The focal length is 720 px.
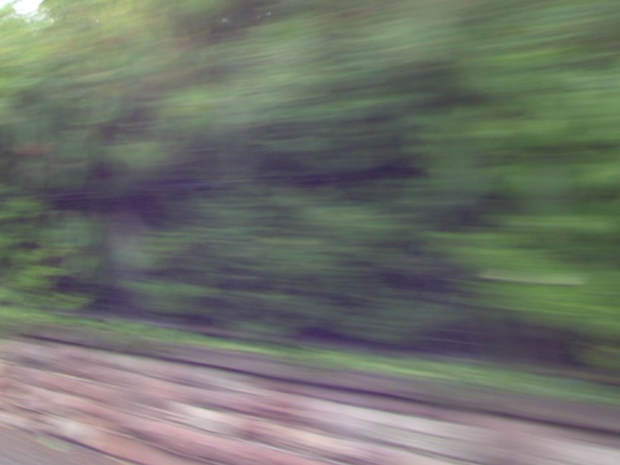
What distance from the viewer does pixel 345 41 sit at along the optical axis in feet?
10.6

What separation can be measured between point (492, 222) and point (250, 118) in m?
1.19

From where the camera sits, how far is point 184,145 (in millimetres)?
4303

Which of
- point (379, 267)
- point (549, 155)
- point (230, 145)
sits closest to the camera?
point (549, 155)

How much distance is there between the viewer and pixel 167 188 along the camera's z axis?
3933 millimetres

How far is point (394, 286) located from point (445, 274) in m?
0.24

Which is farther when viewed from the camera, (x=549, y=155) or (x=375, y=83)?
(x=375, y=83)

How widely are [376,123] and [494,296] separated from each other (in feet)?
2.77

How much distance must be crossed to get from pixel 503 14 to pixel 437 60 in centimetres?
29

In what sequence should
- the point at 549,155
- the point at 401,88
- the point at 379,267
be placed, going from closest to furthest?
the point at 549,155
the point at 401,88
the point at 379,267

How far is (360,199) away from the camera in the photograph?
10.9 feet

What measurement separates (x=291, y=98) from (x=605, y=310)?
4.84ft

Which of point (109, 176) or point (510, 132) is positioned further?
point (109, 176)

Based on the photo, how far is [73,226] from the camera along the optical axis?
4.95 meters

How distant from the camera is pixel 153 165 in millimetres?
3692

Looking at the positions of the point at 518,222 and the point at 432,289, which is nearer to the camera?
the point at 518,222

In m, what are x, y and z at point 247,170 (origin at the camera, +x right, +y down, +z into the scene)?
(-0.32, -0.30, 3.61)

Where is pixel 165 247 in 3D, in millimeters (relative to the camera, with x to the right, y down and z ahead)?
(-770, 80, 3751)

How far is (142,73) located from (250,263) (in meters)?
1.11

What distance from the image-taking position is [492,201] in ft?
9.73

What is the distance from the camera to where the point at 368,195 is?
10.9ft

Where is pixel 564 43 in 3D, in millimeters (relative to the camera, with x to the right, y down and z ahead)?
(903, -668, 2757)

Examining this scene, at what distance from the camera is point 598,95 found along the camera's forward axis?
267 cm
